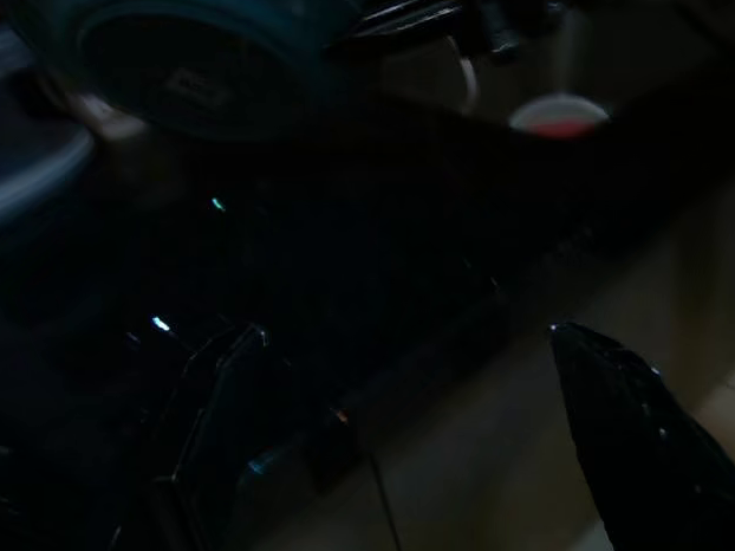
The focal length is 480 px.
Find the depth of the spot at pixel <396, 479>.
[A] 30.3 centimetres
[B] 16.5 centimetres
A
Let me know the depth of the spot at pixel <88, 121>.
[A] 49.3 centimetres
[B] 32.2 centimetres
A
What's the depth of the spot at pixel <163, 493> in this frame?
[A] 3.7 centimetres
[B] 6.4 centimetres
B
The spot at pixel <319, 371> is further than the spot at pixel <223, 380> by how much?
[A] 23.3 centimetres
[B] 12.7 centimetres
B
